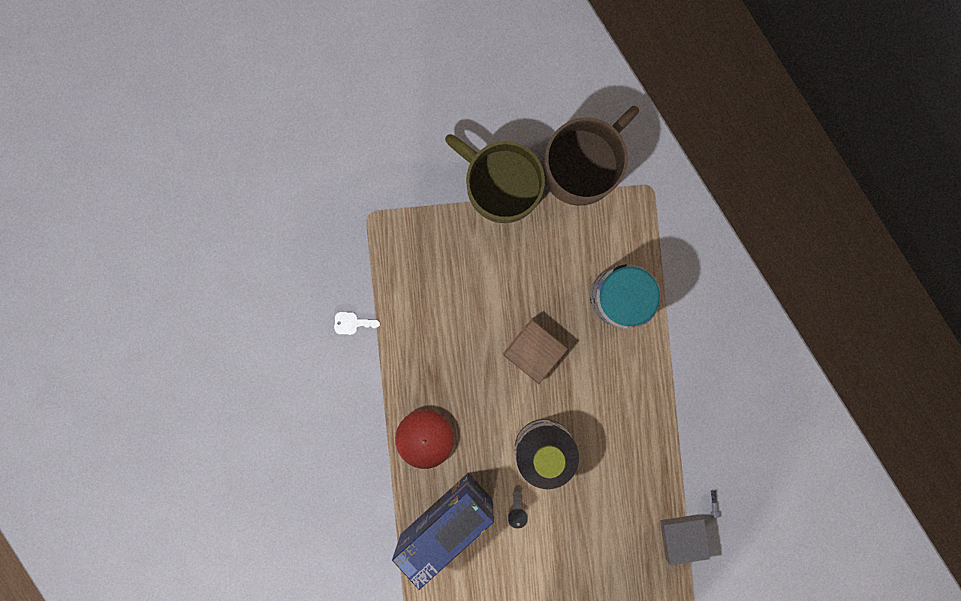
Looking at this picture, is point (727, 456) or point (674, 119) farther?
point (674, 119)

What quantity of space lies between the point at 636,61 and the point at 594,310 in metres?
0.748

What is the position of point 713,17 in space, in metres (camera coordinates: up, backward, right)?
(0.391, -2.448, 0.322)

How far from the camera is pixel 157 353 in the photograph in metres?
1.824

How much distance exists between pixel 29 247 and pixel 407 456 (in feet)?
1.466

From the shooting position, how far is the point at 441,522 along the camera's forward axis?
1.644 meters

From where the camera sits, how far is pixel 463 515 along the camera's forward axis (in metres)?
1.644

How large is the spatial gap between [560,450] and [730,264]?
291 millimetres

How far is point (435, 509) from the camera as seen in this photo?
174.2 centimetres

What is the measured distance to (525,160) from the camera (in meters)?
1.819

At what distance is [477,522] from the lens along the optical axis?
1644mm

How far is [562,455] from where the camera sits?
1676mm

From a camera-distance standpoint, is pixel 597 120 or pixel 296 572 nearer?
pixel 597 120

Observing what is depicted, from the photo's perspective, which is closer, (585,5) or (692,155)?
(585,5)

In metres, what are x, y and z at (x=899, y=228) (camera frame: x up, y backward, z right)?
(0.097, -2.380, 0.563)

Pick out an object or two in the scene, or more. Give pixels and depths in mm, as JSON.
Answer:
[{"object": "cube", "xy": [685, 539], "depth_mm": 1784}, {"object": "key", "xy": [351, 323], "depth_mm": 1820}]

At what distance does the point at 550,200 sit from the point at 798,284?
73.1 cm

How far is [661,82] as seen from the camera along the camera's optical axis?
2448mm
